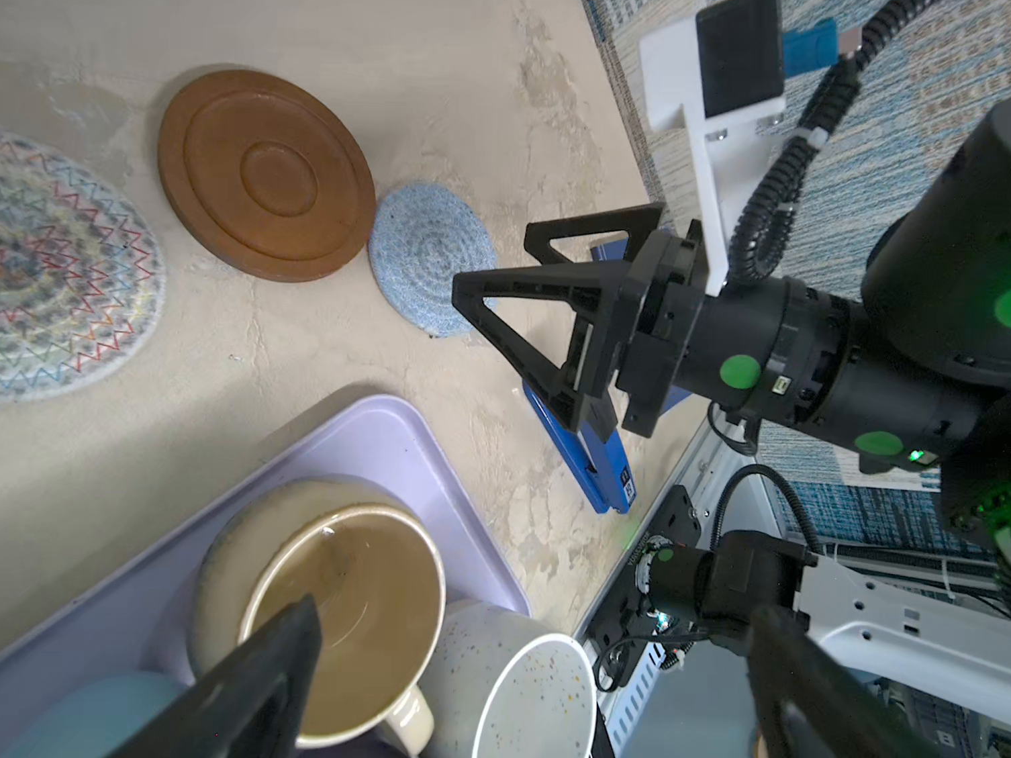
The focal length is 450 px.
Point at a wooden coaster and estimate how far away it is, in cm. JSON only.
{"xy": [263, 167], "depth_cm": 24.6}
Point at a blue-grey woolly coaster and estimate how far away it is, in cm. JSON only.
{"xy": [429, 240], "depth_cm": 32.0}
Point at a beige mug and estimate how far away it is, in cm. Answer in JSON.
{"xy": [389, 609], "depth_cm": 22.0}
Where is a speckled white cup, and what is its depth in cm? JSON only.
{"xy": [523, 738], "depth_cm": 25.7}
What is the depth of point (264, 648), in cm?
7.6
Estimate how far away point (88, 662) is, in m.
0.19
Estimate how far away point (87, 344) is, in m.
0.19
